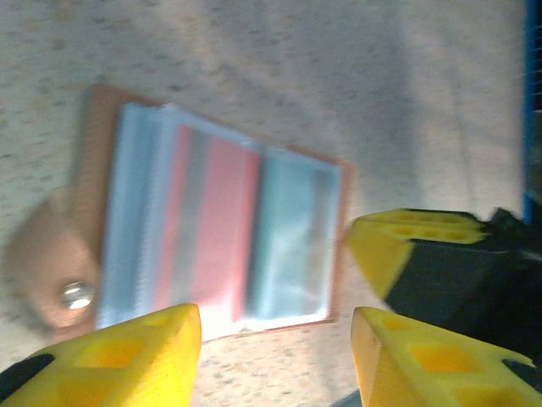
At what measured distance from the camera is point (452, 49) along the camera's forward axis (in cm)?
33.3

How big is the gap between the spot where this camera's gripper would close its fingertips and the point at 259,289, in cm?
7.6

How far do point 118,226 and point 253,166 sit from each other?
0.071m

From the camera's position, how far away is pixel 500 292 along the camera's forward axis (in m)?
0.149

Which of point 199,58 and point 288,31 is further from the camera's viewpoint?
point 288,31

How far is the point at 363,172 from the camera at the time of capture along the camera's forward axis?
0.790 ft

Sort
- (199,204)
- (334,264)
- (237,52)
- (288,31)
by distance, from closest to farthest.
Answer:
(199,204)
(237,52)
(288,31)
(334,264)

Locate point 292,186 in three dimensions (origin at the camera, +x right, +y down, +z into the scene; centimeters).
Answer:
(1.2, -0.9, 18.3)

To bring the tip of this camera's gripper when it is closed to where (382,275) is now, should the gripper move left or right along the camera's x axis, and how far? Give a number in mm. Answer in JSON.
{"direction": "right", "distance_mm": 53}

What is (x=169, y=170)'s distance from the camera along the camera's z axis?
0.138 meters

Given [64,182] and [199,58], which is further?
[199,58]

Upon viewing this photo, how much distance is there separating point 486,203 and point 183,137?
15.52 inches

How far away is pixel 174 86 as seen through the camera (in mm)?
150

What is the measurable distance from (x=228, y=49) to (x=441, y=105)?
24.1cm

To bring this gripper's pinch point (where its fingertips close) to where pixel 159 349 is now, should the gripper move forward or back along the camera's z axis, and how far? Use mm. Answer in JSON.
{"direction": "back", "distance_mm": 27}

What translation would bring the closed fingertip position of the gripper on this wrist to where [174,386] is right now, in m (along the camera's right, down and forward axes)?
(-0.023, 0.007, -0.020)

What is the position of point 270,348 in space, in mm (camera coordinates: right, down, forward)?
(0, 83, 188)

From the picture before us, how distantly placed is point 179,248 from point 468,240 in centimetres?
13.1

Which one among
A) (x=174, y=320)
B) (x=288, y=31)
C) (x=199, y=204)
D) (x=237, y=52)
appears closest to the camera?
(x=174, y=320)

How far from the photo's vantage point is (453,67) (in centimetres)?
33.5

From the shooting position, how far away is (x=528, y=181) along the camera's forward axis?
0.514m

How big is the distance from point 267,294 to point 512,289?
4.48 inches

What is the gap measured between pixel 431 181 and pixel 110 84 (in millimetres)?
278

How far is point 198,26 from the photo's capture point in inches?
6.21

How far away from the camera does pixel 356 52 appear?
235mm

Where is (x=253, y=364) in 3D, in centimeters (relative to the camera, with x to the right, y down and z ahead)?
(-1.0, 8.9, 18.1)

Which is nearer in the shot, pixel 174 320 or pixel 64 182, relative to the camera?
pixel 174 320
